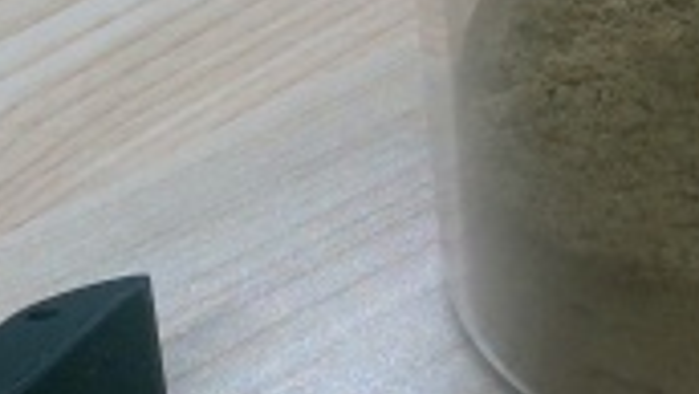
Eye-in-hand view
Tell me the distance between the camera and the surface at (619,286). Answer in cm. 7.9 cm
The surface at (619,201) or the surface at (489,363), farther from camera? The surface at (489,363)
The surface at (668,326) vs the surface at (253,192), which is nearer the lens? The surface at (668,326)
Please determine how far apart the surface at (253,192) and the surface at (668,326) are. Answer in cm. 7.2 cm
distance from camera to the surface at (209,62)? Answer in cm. 15.6 cm
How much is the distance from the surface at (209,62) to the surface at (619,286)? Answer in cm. 9.6 cm
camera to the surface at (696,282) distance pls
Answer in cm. 7.4 cm
